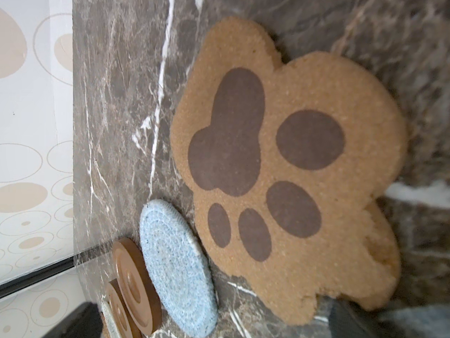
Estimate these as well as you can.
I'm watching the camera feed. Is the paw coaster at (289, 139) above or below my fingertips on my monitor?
above

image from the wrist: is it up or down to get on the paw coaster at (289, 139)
up

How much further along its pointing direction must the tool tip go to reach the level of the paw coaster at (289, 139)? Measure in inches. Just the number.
1.0

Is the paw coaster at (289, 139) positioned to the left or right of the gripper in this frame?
right

